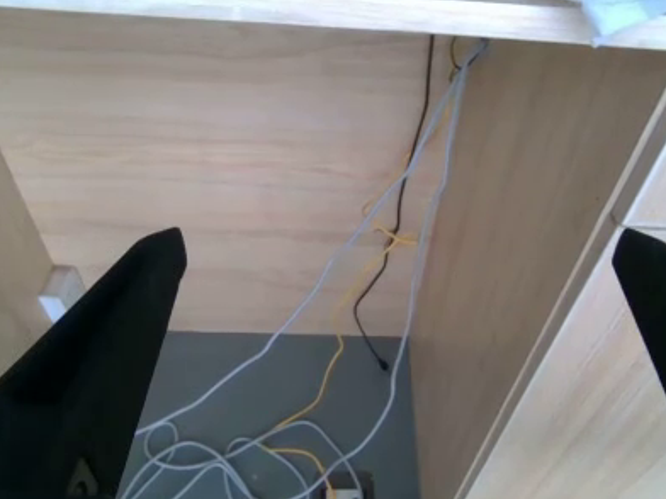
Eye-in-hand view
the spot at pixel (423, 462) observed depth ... 1088 millimeters
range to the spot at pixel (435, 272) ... 1029 millimeters
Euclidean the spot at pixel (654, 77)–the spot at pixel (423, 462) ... 888 millimeters
